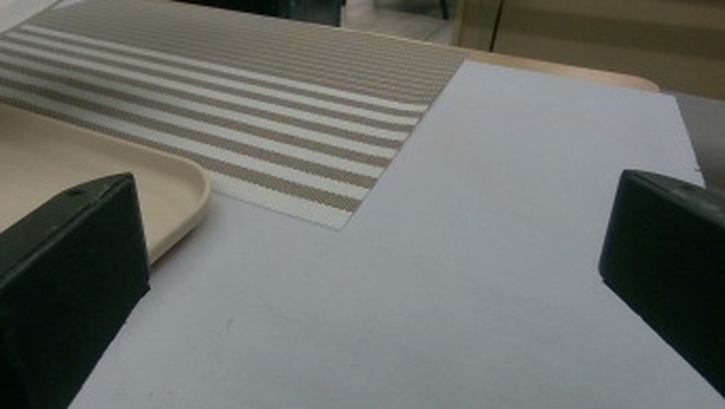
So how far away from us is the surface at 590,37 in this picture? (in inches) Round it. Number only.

55

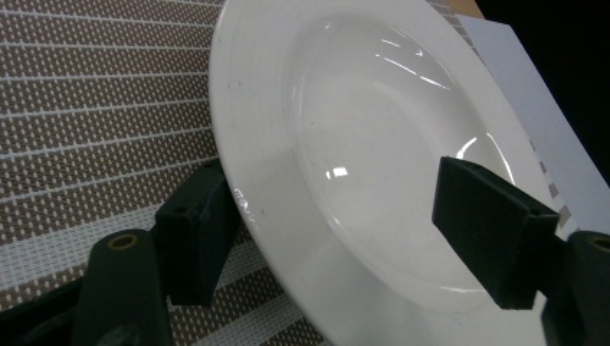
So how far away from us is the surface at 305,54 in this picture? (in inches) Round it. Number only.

6

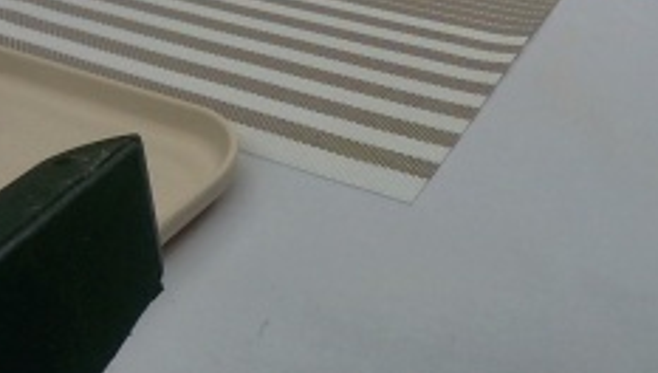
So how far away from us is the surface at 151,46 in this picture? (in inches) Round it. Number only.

13

